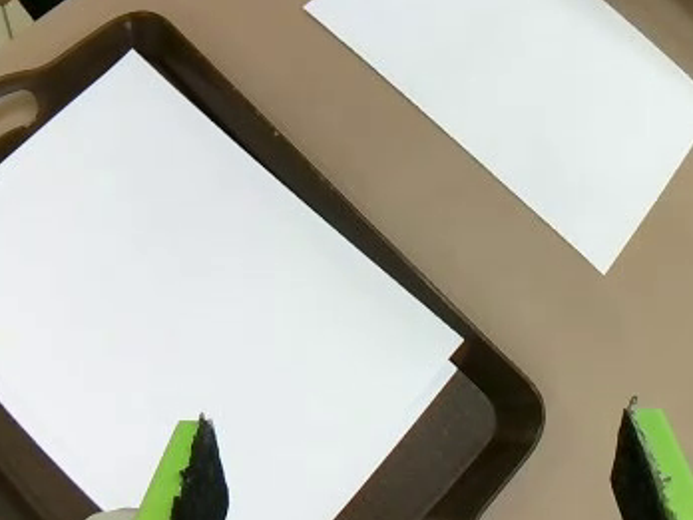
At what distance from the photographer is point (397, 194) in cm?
48.3

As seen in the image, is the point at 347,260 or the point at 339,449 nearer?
the point at 339,449

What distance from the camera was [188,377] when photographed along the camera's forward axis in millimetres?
421

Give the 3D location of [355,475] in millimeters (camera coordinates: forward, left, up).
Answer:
(421, -4, -130)

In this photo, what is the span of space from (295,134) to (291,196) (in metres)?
0.049

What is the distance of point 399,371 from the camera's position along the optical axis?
0.443 metres

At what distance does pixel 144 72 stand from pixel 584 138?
12.89 inches

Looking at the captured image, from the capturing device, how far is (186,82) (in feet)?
1.531

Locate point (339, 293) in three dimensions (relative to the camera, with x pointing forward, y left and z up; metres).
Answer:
(0.450, 0.005, -0.021)

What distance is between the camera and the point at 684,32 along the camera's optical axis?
575mm

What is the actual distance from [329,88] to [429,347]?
0.193 meters

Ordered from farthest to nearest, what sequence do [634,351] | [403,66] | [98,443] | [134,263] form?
1. [403,66]
2. [634,351]
3. [134,263]
4. [98,443]

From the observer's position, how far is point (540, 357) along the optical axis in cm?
46.7

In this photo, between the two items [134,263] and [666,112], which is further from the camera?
[666,112]

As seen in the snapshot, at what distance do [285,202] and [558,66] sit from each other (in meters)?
0.249

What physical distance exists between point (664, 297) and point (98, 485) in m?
0.406

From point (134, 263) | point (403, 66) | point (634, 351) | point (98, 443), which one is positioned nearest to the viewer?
point (98, 443)

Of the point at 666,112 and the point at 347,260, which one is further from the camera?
the point at 666,112

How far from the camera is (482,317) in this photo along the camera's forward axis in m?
0.468

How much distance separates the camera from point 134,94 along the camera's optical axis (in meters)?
0.465

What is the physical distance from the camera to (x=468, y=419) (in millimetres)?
443

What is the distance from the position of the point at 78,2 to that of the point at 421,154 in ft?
0.908

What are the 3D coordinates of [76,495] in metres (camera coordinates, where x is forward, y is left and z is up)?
(0.391, 0.160, -0.140)
